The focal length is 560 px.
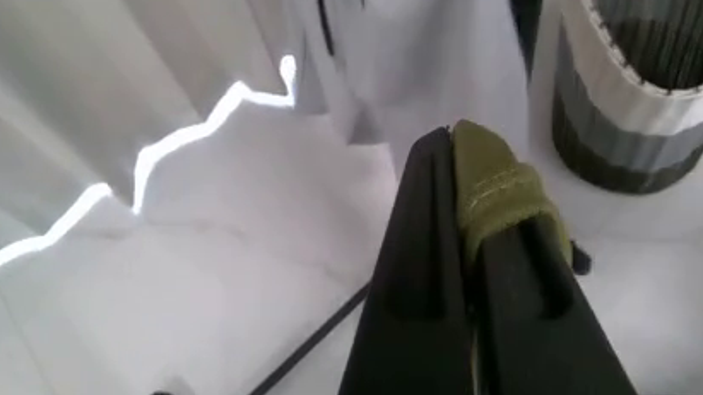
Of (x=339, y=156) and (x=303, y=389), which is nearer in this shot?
(x=303, y=389)

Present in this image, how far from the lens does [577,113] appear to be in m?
0.960

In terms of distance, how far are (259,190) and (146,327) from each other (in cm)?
35.1

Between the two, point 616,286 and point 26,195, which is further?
point 26,195

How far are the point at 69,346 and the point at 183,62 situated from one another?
61.2cm

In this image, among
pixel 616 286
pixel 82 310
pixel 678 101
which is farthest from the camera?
pixel 82 310

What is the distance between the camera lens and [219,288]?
1.153 metres

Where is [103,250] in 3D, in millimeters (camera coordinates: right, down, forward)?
(-524, 111, 1245)

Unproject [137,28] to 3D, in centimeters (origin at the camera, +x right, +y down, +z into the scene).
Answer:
(-40.8, -32.7, 108.7)

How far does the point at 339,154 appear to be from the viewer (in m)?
1.264

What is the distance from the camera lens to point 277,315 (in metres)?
1.101

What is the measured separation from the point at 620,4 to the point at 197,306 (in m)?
1.063

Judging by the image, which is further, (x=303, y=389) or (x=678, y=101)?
(x=303, y=389)

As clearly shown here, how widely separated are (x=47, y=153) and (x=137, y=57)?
0.842ft

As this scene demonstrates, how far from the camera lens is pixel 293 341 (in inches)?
42.13

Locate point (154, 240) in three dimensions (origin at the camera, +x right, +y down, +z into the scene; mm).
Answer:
(-415, 89, 1235)

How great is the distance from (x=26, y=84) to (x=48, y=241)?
15.81 inches

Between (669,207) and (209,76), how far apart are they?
1038mm

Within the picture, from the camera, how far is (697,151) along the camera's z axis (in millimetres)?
953

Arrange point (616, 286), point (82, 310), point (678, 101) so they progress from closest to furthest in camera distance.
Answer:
point (678, 101), point (616, 286), point (82, 310)

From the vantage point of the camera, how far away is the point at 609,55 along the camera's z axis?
728 millimetres

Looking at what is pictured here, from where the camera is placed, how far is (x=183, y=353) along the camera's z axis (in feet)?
3.598

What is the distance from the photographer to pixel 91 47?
105.7cm
